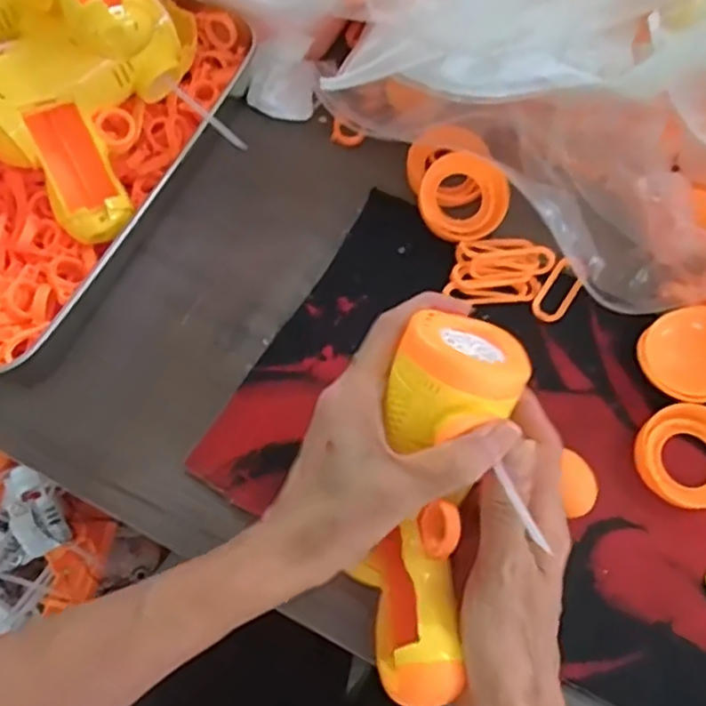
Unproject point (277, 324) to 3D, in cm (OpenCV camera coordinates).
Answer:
(-4.8, -1.8, 43.1)

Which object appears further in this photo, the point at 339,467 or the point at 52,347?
the point at 52,347

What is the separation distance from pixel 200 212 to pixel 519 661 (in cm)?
34.6

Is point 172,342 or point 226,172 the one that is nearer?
point 172,342

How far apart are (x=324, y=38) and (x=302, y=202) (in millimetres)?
141

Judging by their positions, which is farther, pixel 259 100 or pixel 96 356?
pixel 259 100

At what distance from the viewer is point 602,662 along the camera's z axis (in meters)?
0.36

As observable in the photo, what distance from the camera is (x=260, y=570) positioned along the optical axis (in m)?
0.29

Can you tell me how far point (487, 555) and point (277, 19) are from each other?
1.238ft

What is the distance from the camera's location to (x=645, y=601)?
1.199 ft

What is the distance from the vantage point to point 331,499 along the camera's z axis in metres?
0.29

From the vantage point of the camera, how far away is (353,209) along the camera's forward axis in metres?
0.47

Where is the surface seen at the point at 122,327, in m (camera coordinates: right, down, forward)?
(-0.147, -0.016, 0.430)

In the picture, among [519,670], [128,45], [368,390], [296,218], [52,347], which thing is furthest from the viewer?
[296,218]

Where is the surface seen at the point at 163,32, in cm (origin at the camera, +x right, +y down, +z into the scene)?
(-11.6, -19.6, 41.5)

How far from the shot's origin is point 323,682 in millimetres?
481

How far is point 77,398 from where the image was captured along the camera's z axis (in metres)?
0.41

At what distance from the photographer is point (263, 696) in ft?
1.46

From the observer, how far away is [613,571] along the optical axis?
0.37 m

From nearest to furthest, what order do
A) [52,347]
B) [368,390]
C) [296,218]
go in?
[368,390] → [52,347] → [296,218]

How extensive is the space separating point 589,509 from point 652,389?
87mm

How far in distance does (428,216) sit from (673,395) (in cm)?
19.0

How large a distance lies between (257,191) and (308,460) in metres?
0.24
